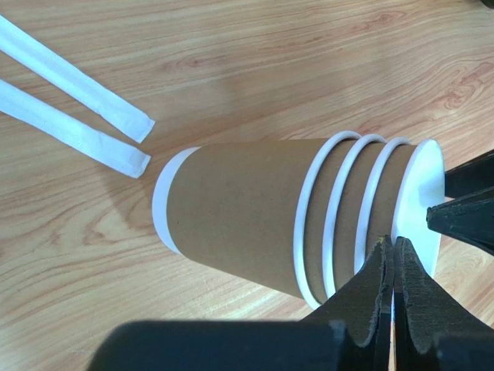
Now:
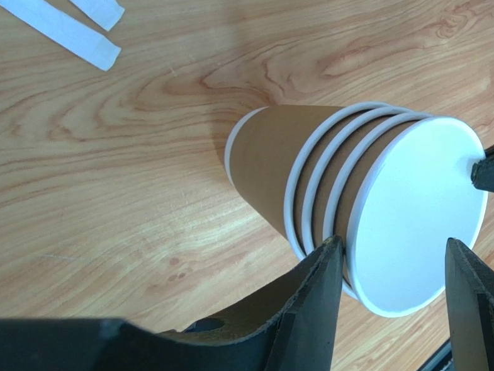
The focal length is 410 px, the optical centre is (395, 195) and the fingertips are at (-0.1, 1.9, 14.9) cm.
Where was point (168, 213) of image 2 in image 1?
[191, 301]
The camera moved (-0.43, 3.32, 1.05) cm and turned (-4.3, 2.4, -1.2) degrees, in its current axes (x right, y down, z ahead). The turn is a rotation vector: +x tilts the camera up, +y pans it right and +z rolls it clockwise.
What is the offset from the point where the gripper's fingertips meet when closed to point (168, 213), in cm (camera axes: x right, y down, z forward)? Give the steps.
Match in image 1: (191, 301)
Lens distortion: small
With the camera's turn undone = (191, 301) rotated by (4.3, -2.4, 1.2) degrees = (171, 266)
Parallax in y = 266 - 213 = 53 px
Pixels from centre = 266 - 195 = 71 px
Depth = (focal length × move down - pixels from centre × move ahead) / parallax = (410 × 3.32 - 71 × 1.05) / 53 = (1361.2 - 74.55) / 53 = 1286.65 / 53 = 24.3 cm
Right of the camera = (x - centre x) × depth / focal length = (168 - 395) × 24.3 / 410 = -13.5 cm
Down from the camera = (y - centre y) × depth / focal length = (213 - 195) × 24.3 / 410 = 1.1 cm
From the fingertips = (right, down, depth) - fingertips = (-13.5, 1.1, 24.3) - (-0.1, 1.9, 14.9) = (-13.4, -0.8, 9.4) cm
Between the fingers? no
